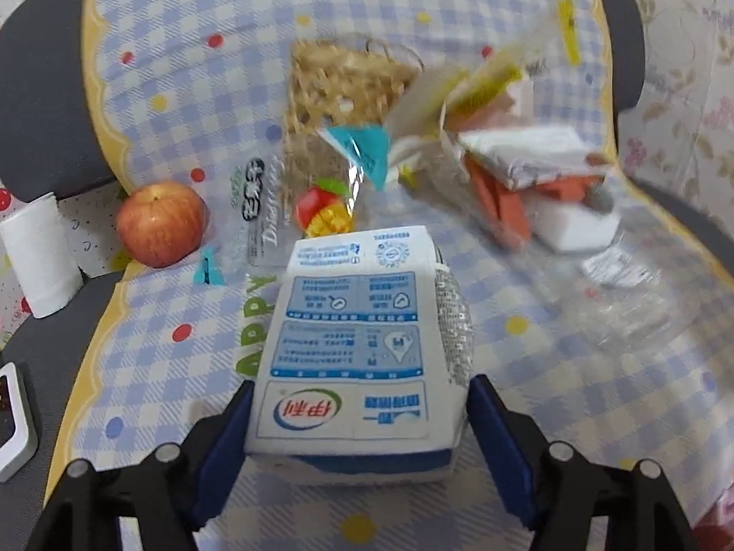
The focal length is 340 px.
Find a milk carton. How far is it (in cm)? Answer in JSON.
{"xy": [358, 352], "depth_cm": 12.2}
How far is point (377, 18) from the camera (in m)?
0.213
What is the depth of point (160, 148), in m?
0.243
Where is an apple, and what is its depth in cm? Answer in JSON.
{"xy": [161, 221], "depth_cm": 23.3}
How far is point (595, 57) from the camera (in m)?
0.265
